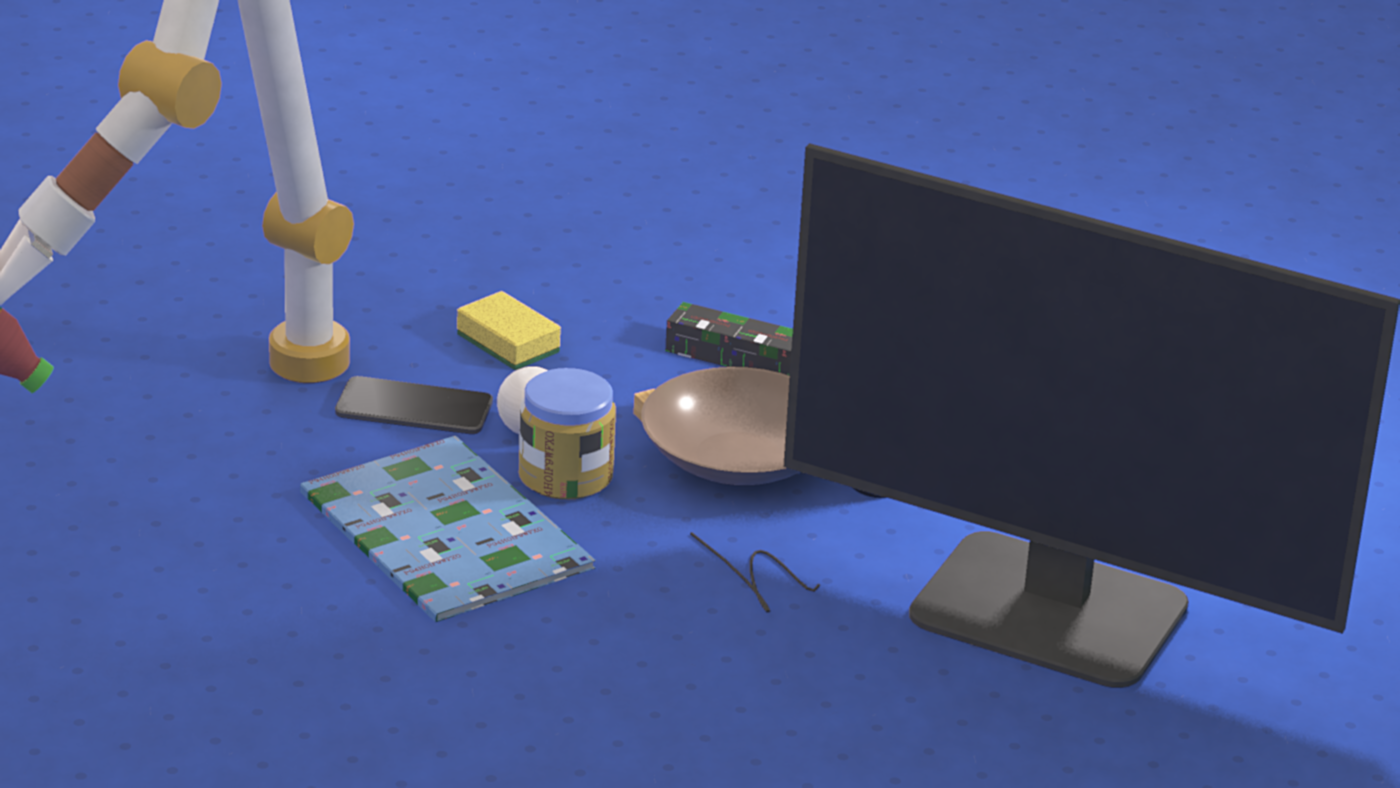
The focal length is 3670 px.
the jar at pixel (567, 434) camera range: 3.39 metres
Distance (point (204, 666), the monitor at pixel (1082, 412)): 0.79 metres
the book at pixel (447, 528) depth: 3.36 metres
the monitor at pixel (1082, 412) observed depth: 3.19 metres
depth to point (1178, 542): 3.21 metres
point (1273, 492) camera range: 3.14 metres
